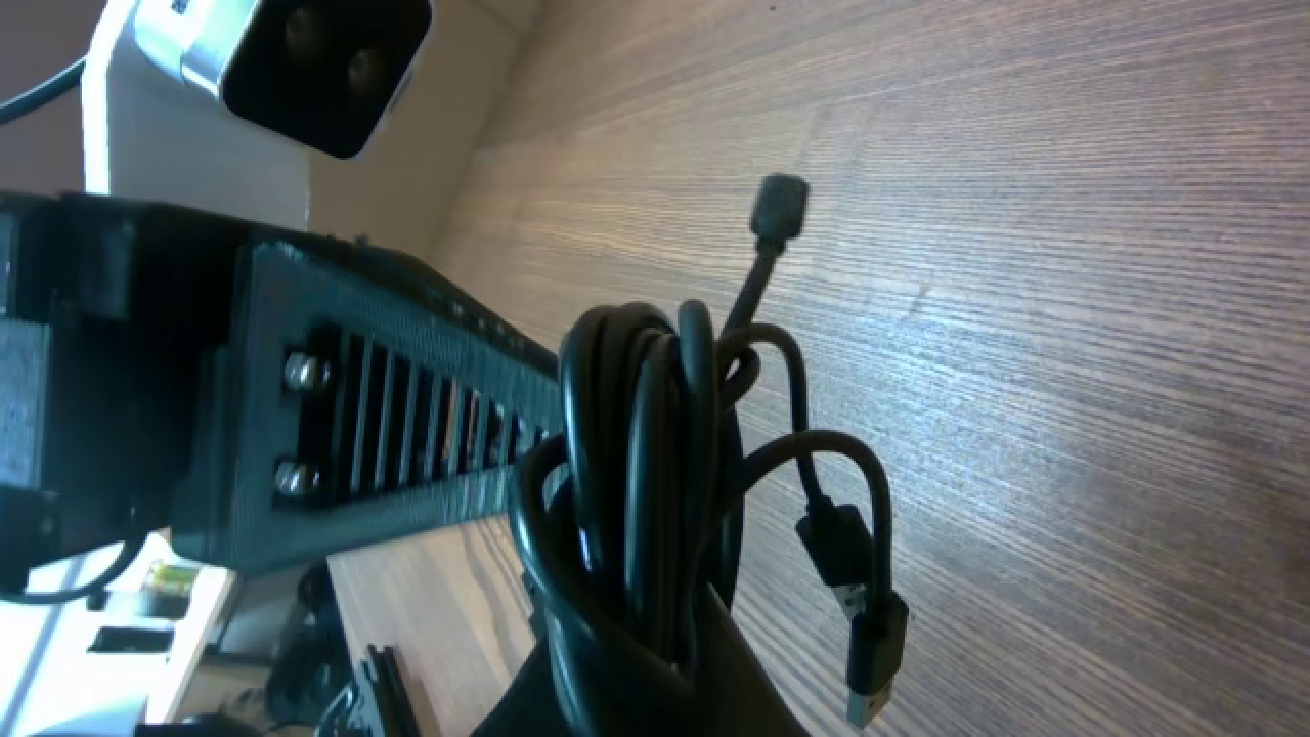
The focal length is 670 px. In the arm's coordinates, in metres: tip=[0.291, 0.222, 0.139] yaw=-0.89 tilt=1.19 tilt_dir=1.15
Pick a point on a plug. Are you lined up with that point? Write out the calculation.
Plug: pixel (881, 625)
Where the gripper would land, going straight down: (1056, 687)
Gap right in the picture ≈ -0.004 m
Gap up in the picture ≈ 0.007 m
Picture right, in the arm's axes = (cos(yaw), sin(yaw)) = (cos(-0.89), sin(-0.89)) = (0.629, -0.777)
Picture up, in the arm's axes = (-sin(yaw), cos(yaw)) = (0.777, 0.629)
Move = gap right × picture right + gap up × picture up = -0.004 × (0.629, -0.777) + 0.007 × (0.777, 0.629) = (0.003, 0.008) m
New position = tip + move = (0.291, 0.222) + (0.003, 0.008) = (0.294, 0.230) m
Length of the move = √(0.003² + 0.008²) = 0.009 m
Lined up (within 0.02 m)? 0.009 < 0.02, so yes
